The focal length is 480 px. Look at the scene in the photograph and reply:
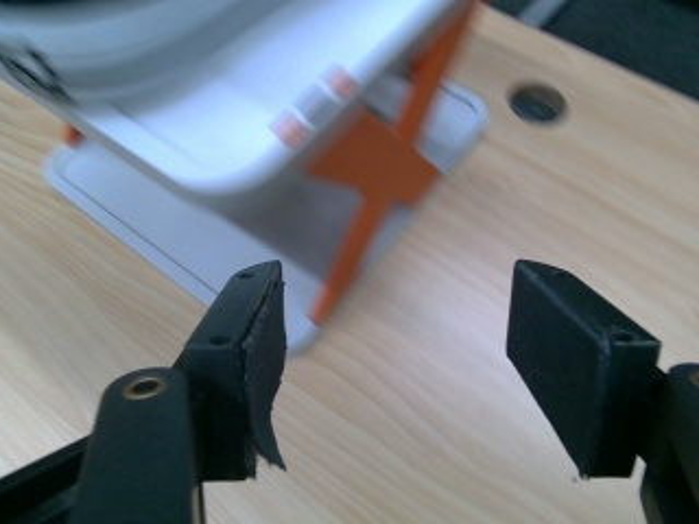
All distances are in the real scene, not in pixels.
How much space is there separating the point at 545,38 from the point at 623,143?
13.1 centimetres

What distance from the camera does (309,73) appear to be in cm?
16.5

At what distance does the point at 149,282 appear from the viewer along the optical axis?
0.320 m

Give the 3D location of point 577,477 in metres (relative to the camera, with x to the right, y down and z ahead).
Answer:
(0.130, 0.122, 0.266)

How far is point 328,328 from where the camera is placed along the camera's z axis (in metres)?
0.305

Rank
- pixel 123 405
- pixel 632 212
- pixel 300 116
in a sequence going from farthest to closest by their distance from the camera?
pixel 632 212 → pixel 300 116 → pixel 123 405

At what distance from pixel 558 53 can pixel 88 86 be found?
40.2cm

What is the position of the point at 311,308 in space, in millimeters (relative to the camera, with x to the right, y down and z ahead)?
(-24, 29, 298)

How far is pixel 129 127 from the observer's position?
0.154m

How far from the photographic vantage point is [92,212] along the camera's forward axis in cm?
33.7

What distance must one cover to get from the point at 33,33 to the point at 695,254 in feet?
1.303

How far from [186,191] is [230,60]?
0.059m

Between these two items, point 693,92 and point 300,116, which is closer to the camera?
point 300,116

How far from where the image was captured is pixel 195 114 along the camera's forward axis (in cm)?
15.8

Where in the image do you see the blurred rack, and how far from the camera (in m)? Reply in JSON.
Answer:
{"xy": [226, 143], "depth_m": 0.151}

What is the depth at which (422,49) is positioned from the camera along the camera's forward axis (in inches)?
8.17

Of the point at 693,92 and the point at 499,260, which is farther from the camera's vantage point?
the point at 693,92

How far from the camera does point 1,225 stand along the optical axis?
33.9 centimetres
